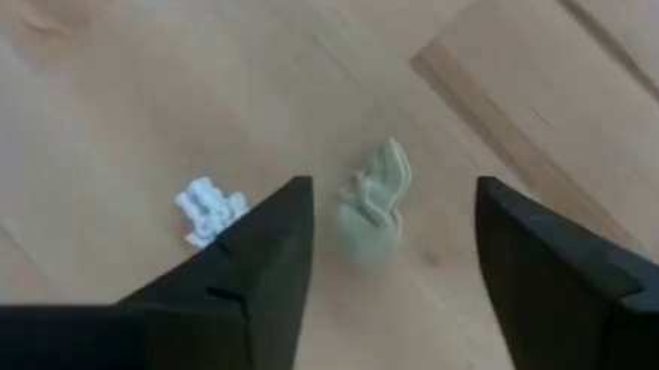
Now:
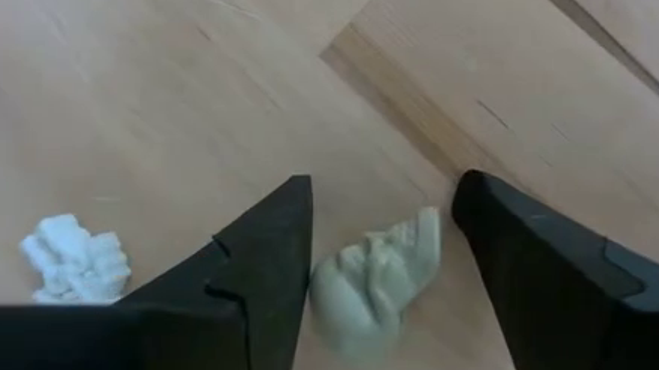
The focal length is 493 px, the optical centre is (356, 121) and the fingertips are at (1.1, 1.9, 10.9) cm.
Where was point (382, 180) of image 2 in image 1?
[450, 156]
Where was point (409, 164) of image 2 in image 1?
[472, 147]
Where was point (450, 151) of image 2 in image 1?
[504, 140]
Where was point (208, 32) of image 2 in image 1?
[318, 37]
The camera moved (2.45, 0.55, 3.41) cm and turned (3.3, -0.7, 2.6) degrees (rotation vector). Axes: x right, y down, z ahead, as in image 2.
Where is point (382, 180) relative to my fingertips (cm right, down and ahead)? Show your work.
In image 1: (450, 156)
Lens distortion: small
With the camera's turn undone = (450, 156) rotated by (-3.3, 0.7, -2.6) degrees = (459, 180)
Disparity in x = 459 − 382 = 77 px
Pixels from centre = 459 − 356 = 103 px
Depth = (focal length × move right − pixels from centre × move ahead) ÷ disparity = (493 × 2.45 − 103 × 3.41) ÷ 77 = (1207.85 − 351.23) ÷ 77 = 856.62 ÷ 77 = 11.1 cm
Right of the camera = (x − centre x) × depth ÷ focal length = (382 − 356) × 11.1 ÷ 493 = 0.6 cm
Down from the camera = (y − centre y) × depth ÷ focal length = (180 − 121) × 11.1 ÷ 493 = 1.3 cm
Offset = (right, down, depth) − fingertips = (0.6, 1.3, 11.1) − (1.1, 1.9, 10.9) = (-0.5, -0.6, 0.2) cm
Between the fingers? yes
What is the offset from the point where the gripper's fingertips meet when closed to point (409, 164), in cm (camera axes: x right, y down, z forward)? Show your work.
In image 1: (472, 147)
Lens distortion: small
With the camera's turn undone = (472, 147) rotated by (-3.3, 0.7, -2.6) degrees = (481, 170)
Disparity in x = 481 − 409 = 72 px
Pixels from centre = 481 − 356 = 125 px
Depth = (focal length × move right − pixels from centre × move ahead) ÷ disparity = (493 × 2.45 − 125 × 3.41) ÷ 72 = (1207.85 − 426.25) ÷ 72 = 781.6 ÷ 72 = 10.9 cm
Right of the camera = (x − centre x) × depth ÷ focal length = (409 − 356) × 10.9 ÷ 493 = 1.2 cm
Down from the camera = (y − centre y) × depth ÷ focal length = (164 − 121) × 10.9 ÷ 493 = 1.0 cm
Offset = (right, down, depth) − fingertips = (1.2, 1.0, 10.9) − (1.1, 1.9, 10.9) = (0.1, -0.9, 0.0) cm
Between the fingers? yes
